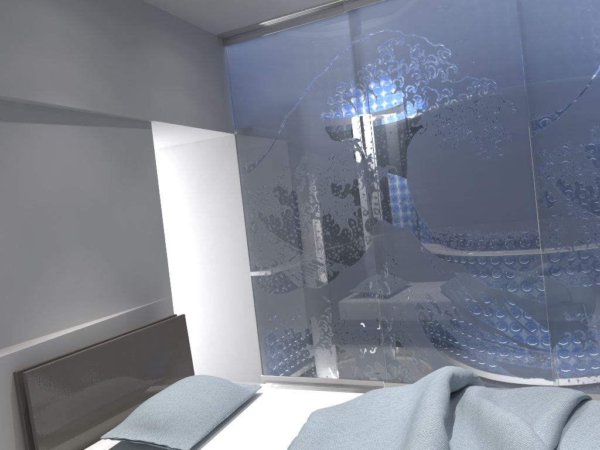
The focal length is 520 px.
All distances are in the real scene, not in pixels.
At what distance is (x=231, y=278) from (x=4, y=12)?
97.2 inches

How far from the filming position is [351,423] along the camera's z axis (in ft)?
7.05

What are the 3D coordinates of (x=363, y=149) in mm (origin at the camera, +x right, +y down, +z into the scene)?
(442, -527, 3611)

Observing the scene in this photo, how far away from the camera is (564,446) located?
1.77 meters

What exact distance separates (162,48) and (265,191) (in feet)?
4.12

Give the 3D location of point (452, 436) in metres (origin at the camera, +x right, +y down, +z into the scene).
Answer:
(0.56, 0.79, 1.93)

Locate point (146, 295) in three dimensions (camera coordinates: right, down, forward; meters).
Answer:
(-0.91, 0.42, 3.07)

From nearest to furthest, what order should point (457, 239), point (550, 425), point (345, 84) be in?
point (550, 425)
point (457, 239)
point (345, 84)

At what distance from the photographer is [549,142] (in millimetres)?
3090

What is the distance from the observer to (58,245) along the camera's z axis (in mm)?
2558

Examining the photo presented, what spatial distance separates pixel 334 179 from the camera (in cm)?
375

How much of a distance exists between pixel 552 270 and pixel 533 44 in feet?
4.45

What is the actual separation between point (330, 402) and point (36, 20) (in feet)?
7.56

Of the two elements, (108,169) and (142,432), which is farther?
(108,169)

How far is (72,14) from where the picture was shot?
270 cm

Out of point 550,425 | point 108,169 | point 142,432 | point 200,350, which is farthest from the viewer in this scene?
point 200,350

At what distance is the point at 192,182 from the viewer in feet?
14.2

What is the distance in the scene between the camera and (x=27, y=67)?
2.42m

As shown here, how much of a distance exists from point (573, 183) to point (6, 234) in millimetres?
3022

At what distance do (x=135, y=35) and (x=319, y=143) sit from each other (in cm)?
142

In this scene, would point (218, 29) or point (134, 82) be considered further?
point (218, 29)

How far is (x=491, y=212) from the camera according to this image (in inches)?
129

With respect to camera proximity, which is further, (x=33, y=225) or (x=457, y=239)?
(x=457, y=239)
